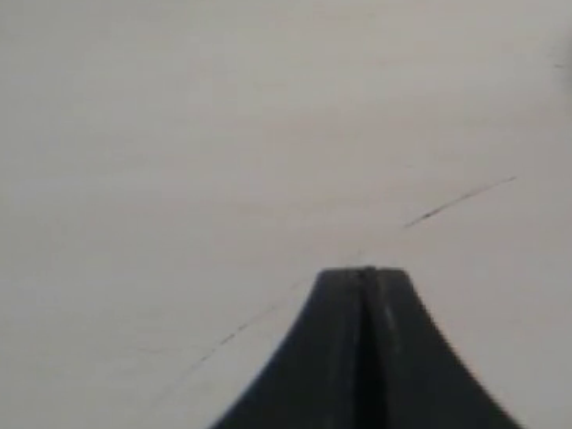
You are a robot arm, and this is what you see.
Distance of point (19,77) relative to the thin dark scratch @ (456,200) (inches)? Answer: 12.6
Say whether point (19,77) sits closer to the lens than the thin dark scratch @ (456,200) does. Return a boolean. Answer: False
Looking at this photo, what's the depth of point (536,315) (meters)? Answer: 0.323
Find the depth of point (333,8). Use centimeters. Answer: 55.3
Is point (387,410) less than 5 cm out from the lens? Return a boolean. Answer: False
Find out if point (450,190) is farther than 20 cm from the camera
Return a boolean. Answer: True
